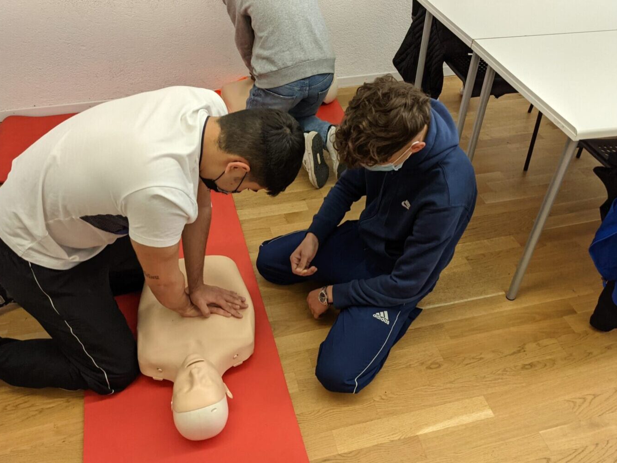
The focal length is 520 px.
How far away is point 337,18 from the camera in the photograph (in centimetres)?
274

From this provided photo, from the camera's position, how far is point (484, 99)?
1.84 m

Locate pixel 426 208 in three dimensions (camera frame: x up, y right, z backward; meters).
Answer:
(0.06, 0.32, -1.40)

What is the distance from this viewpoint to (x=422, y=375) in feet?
5.24

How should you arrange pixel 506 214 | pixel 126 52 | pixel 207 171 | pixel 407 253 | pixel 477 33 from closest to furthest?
pixel 207 171 < pixel 407 253 < pixel 477 33 < pixel 506 214 < pixel 126 52

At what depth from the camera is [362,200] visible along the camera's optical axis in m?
2.24

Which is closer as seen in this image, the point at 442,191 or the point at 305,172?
the point at 442,191

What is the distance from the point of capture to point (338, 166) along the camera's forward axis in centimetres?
228

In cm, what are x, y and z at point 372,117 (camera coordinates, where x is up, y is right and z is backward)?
(27, 15, -123)

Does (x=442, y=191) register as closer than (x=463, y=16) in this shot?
Yes

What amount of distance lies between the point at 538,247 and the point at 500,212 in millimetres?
227

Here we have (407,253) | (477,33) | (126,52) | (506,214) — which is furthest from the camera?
(126,52)

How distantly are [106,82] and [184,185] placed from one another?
6.09ft

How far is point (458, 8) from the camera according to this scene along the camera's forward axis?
6.63 feet

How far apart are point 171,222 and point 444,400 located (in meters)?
0.96

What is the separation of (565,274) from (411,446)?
0.94 metres

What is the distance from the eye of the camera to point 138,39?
8.42 ft

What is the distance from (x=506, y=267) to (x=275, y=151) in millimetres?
1200

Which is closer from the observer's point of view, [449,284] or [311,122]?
[449,284]

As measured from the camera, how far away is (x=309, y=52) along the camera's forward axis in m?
2.01

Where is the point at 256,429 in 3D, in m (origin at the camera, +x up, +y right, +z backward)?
(-0.54, -0.14, -1.44)

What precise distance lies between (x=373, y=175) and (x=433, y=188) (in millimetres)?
264

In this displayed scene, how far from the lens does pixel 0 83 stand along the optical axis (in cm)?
254
